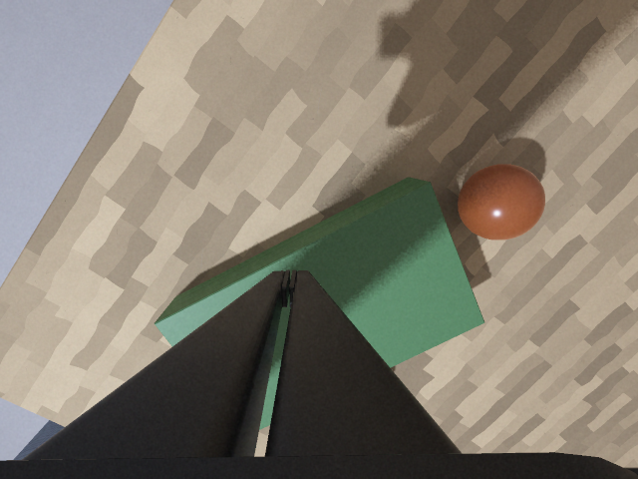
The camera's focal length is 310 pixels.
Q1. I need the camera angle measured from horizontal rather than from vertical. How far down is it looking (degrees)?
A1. 73

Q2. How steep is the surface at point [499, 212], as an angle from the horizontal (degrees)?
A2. 33

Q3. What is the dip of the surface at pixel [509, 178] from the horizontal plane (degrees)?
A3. 50

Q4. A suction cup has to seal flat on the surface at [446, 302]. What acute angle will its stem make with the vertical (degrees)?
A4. 0

